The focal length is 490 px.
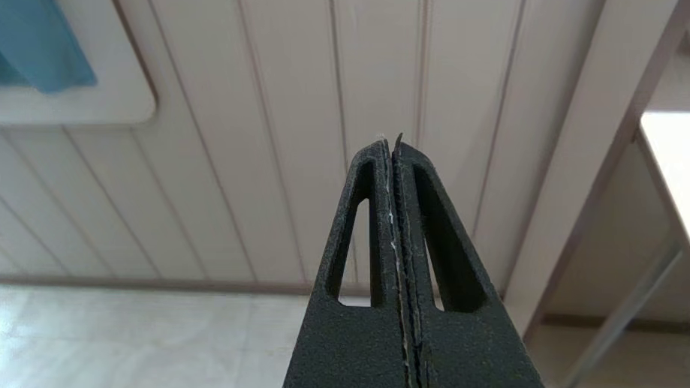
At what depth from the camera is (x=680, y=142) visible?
0.446m

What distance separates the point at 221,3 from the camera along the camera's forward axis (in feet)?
1.951

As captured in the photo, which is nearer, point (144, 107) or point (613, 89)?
point (613, 89)

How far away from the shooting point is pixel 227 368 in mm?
998

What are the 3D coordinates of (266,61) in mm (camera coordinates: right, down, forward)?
(-106, -180, 656)

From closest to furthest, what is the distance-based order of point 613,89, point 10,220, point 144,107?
point 613,89, point 144,107, point 10,220

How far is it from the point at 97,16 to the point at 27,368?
2.738 ft

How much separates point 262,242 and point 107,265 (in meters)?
0.373

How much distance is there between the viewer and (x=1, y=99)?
712mm

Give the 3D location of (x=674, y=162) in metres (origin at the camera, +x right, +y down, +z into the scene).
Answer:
(0.294, -0.028, 0.433)

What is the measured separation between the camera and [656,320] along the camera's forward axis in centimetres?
110.5

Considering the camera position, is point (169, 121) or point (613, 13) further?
point (169, 121)

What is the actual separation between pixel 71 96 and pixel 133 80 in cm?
10.6

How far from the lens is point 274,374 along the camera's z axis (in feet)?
3.264

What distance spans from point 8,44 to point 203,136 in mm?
274

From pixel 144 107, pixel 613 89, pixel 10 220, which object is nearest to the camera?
pixel 613 89

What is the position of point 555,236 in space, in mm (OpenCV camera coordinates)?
(300, 60, 700)

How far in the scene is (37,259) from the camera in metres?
1.079

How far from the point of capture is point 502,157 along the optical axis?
0.761 metres

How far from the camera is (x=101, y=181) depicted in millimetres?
862

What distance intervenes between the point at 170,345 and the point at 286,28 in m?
0.736

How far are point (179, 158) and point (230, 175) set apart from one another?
0.284ft
